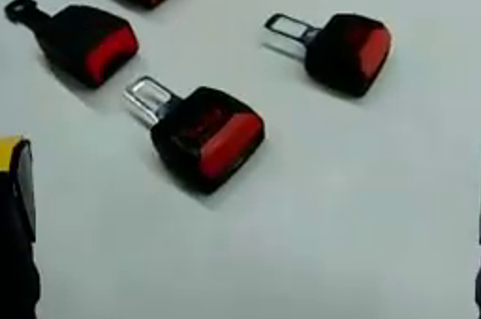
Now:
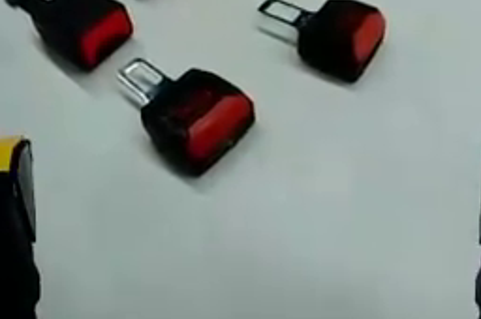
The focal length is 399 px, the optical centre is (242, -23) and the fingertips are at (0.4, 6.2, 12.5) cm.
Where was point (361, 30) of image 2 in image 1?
[367, 46]
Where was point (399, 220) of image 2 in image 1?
[407, 233]
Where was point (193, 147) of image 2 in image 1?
[204, 166]
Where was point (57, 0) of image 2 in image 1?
[60, 17]
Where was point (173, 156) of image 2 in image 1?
[183, 173]
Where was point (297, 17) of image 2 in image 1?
[304, 33]
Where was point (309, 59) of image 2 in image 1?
[316, 74]
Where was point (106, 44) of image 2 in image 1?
[111, 61]
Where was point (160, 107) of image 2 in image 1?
[171, 127]
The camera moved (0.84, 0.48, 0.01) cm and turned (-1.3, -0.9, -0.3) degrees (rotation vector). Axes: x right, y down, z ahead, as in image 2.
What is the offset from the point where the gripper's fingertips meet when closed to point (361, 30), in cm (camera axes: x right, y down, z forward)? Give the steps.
In image 1: (367, 46)
Lens distortion: too large to triangulate
Depth by eye ≈ 25.6 cm
Right of the camera ≈ 8.0 cm
Down from the camera ≈ 3.5 cm
Offset = (right, down, depth) - fingertips = (8.0, 3.5, 25.6) - (0.4, 6.2, 12.5) = (7.6, -2.7, 13.1) cm
Is that point where the fingertips would close? no
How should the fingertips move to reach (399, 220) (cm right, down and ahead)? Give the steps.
In image 1: (407, 233)
Lens distortion: too large to triangulate
Depth by eye ≈ 16.7 cm
Right of the camera ≈ 8.2 cm
Down from the camera ≈ 12.6 cm
Offset = (right, down, depth) - fingertips = (8.2, 12.6, 16.7) - (0.4, 6.2, 12.5) = (7.8, 6.4, 4.2) cm
Is that point where the fingertips would close? no
